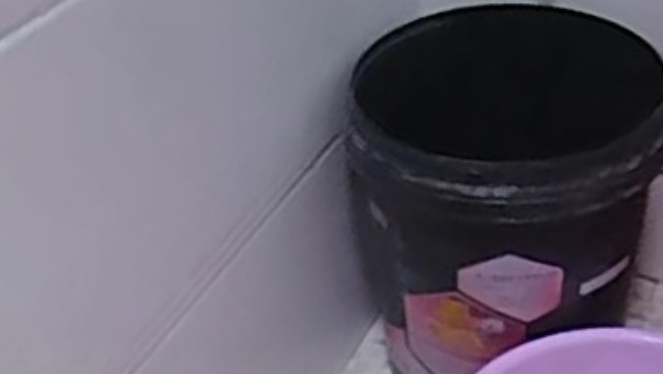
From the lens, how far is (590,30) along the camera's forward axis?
1033 mm

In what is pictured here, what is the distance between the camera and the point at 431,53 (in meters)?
1.061

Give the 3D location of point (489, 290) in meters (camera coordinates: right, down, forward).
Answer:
(0.152, 0.100, 0.950)

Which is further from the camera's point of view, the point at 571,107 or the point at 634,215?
the point at 571,107

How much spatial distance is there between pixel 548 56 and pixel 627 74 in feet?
0.278

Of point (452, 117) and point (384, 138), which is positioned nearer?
point (384, 138)

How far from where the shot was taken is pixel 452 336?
1008mm

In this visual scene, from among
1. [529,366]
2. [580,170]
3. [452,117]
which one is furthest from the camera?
[452,117]

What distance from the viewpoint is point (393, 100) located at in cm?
107.3

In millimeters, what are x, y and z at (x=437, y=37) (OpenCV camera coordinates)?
(113, -159, 1058)

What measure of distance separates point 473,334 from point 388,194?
0.614 feet

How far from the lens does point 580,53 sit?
102.7 centimetres

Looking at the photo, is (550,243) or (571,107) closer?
(550,243)

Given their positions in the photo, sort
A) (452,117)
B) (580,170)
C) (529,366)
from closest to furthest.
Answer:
(580,170) → (529,366) → (452,117)

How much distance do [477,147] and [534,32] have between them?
136mm

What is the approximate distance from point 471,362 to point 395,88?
0.302 m

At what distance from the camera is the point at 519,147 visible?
1.053 metres

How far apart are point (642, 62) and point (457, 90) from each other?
0.193 metres

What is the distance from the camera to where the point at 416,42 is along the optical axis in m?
1.062

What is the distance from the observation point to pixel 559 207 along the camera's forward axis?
0.865 m

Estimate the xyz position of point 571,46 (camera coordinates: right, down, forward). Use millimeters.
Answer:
(251, -147, 1033)

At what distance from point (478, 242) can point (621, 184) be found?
0.447 feet

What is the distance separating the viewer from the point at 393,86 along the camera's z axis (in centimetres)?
106.9
